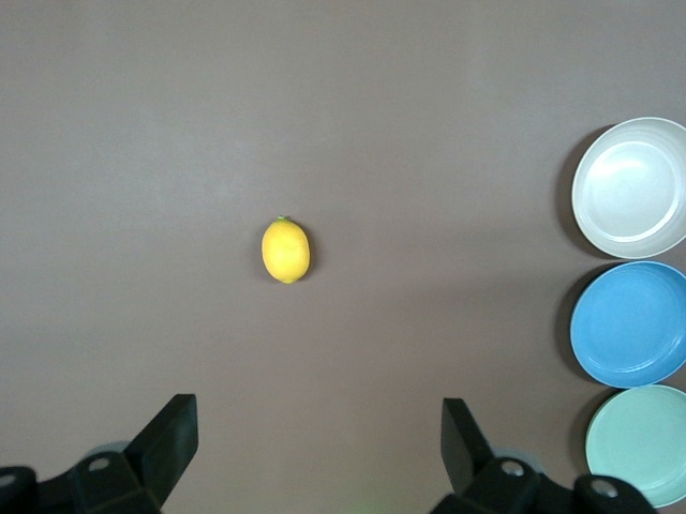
The camera sees the spot at [590, 130] at a depth of 57.7 centimeters.
Looking through the camera, the spot at [211, 217] is about 58.0 centimeters away.
The distance from the camera to the spot at [229, 359] is 60.9 centimeters.
